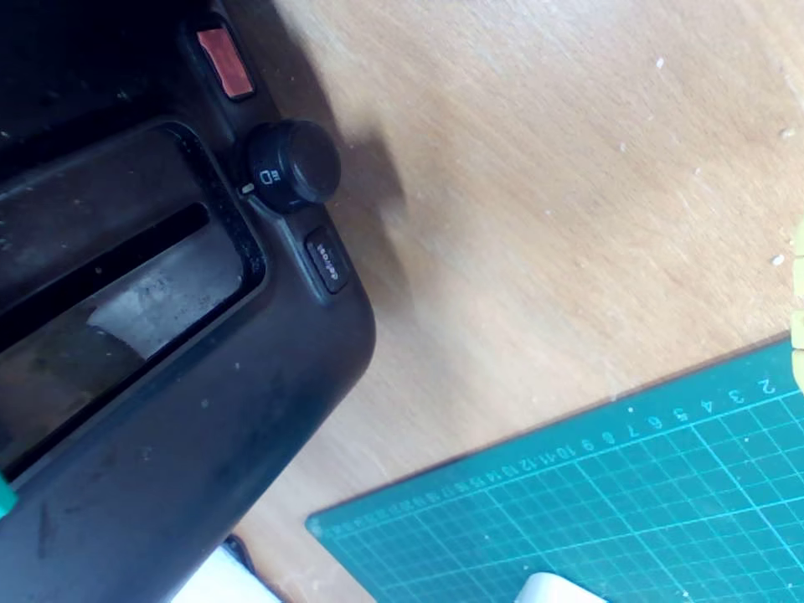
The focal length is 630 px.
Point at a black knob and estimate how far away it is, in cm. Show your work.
Location: (293, 166)
Edges: (281, 120), (305, 207)
Apparent span = sqrt((305 - 281)**2 + (207 - 120)**2) = 90 px
Real span ~ 3.5 cm
Depth = focal length * real span / apparent span = 630 * 3.5 / 90 = 24.5 cm
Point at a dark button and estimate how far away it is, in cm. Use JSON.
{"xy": [327, 260], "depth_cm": 29.1}
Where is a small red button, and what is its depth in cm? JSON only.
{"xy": [224, 60], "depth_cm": 25.4}
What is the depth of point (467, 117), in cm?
28.1
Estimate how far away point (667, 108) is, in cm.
24.4
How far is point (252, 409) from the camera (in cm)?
24.8
